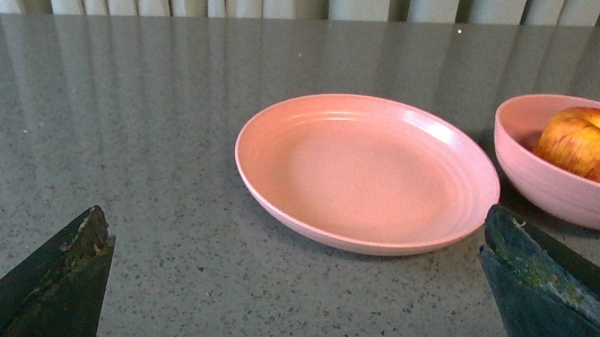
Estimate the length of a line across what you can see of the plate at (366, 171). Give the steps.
Actual size ≈ 18.5 cm
Edges: (236, 149), (497, 201)
Apparent size = √((497 − 236)² + (201 − 149)²) = 266 px
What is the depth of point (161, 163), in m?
0.378
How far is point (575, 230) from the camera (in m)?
0.311
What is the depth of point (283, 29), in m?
0.691
